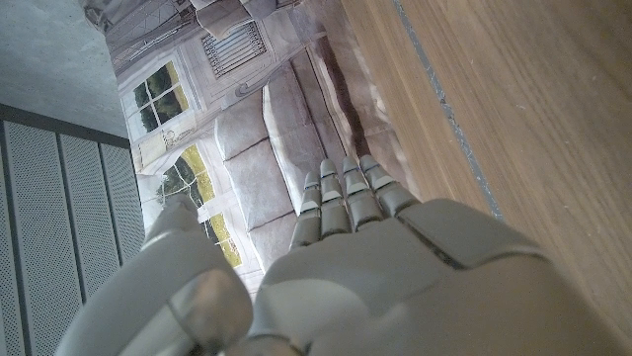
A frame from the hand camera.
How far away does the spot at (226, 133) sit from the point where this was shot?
59.7 centimeters

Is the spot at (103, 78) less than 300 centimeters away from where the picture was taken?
yes

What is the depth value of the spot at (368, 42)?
51.5 centimeters

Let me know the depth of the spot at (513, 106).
19.2 centimeters

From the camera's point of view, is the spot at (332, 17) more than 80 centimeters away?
no

